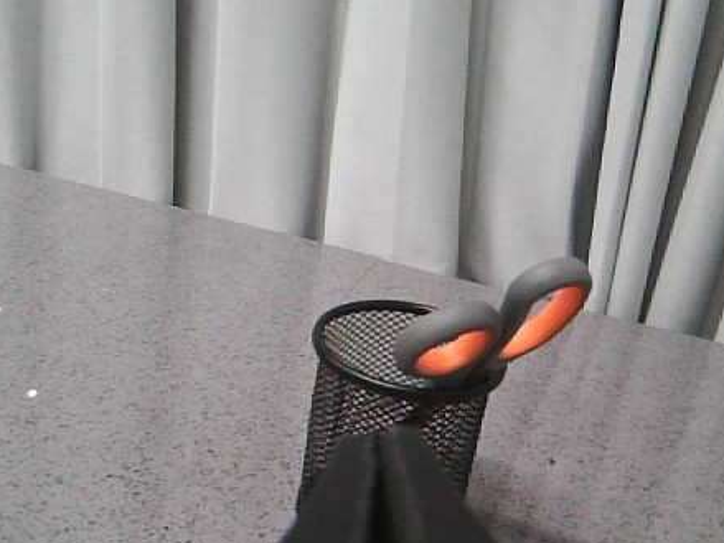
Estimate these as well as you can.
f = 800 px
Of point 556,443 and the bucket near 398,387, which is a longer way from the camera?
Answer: point 556,443
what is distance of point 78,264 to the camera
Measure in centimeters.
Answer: 63.2
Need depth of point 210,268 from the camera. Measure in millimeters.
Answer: 662
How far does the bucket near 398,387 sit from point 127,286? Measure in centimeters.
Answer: 35.6
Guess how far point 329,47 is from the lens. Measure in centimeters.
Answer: 74.1
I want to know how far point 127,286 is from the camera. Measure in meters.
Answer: 0.610
